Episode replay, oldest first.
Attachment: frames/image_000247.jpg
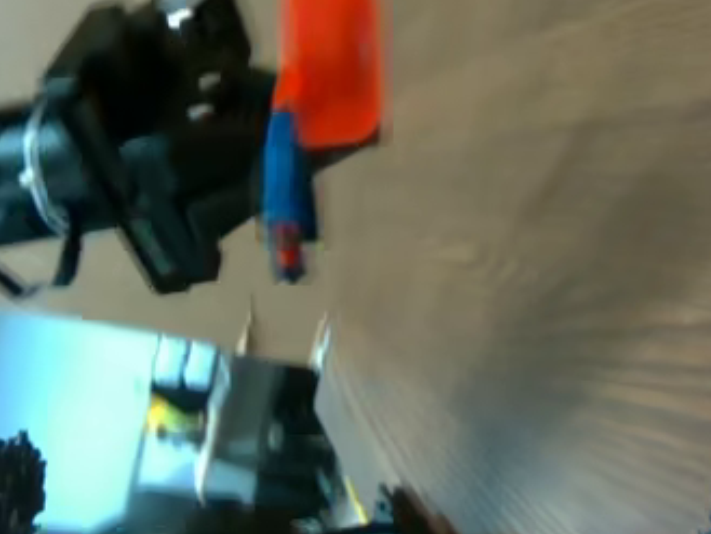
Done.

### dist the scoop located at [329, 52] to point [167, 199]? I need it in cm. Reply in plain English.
It comes to 7.7 centimetres.

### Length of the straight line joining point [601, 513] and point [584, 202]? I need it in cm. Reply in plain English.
Straight line: 16.0 centimetres.

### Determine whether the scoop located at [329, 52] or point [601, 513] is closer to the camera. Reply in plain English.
The scoop located at [329, 52] is the nearer one.

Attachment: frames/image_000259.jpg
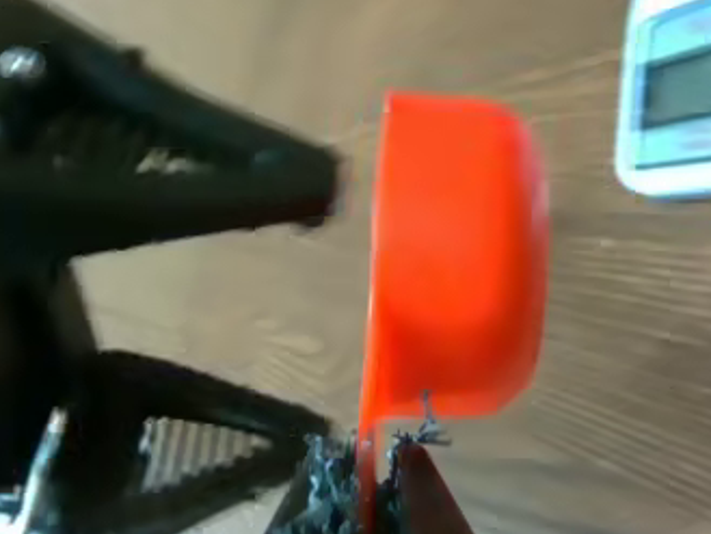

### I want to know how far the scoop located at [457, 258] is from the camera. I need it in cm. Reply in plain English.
The scoop located at [457, 258] sits about 9.7 centimetres away.

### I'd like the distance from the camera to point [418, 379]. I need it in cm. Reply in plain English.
I'd say 9.8 centimetres.

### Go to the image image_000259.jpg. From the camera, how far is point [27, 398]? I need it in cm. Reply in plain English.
Looks like 18.4 centimetres.

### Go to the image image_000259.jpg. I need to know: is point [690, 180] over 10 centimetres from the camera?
Yes.

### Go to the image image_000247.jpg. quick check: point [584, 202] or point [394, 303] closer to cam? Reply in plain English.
Point [584, 202] is in front.

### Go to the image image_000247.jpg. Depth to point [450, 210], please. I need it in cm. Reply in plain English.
Approximately 57.6 centimetres.

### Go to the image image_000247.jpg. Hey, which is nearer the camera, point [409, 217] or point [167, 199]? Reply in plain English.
Point [167, 199] is closer.

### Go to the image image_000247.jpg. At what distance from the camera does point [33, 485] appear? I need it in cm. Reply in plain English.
Point [33, 485] sits about 9.7 centimetres away.

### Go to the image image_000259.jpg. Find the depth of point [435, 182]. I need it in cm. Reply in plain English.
Approximately 9.9 centimetres.

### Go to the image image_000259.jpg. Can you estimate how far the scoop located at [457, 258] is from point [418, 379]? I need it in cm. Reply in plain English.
1.8 centimetres

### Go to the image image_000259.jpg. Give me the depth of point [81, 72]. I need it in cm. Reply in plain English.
I'd say 13.7 centimetres.

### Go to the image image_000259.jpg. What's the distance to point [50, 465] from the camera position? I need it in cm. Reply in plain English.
Its depth is about 19.5 centimetres.

